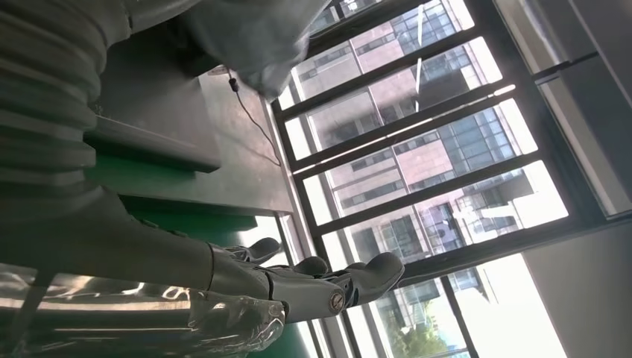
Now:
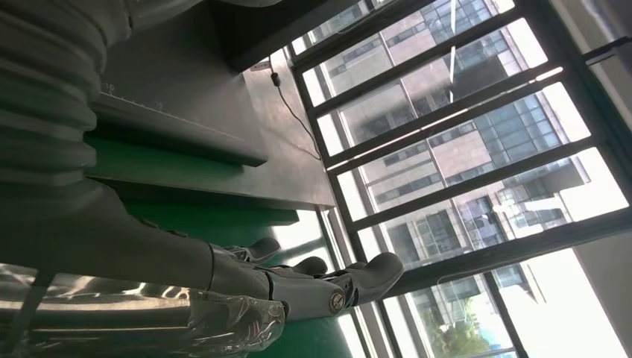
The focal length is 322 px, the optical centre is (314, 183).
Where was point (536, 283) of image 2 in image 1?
[490, 286]
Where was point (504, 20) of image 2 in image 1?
[465, 37]
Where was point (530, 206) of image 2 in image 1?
[486, 213]
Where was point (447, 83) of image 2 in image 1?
[413, 93]
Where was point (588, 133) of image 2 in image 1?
[536, 148]
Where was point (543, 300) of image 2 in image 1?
[496, 301]
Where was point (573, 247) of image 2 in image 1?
[522, 252]
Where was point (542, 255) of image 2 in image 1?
[496, 260]
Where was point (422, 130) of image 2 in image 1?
[387, 137]
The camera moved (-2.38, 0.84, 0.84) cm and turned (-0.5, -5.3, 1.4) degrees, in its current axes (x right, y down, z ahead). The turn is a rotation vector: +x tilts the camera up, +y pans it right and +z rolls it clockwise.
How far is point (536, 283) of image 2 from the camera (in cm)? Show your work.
Match in image 1: (490, 286)
Lens distortion: small
With the camera's turn undone = (490, 286) rotated by (0.5, 5.3, -1.4) degrees = (533, 284)
Parallax in x = 533 - 536 = -3 px, too small to triangulate
Depth ≈ 233.2 cm
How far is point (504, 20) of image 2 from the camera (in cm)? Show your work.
Match in image 1: (465, 37)
Lens distortion: small
With the camera's turn undone = (465, 37) rotated by (0.5, 5.3, -1.4) degrees = (500, 22)
Parallax in x = 500 - 504 = -4 px, too small to triangulate
Depth ≈ 261.1 cm
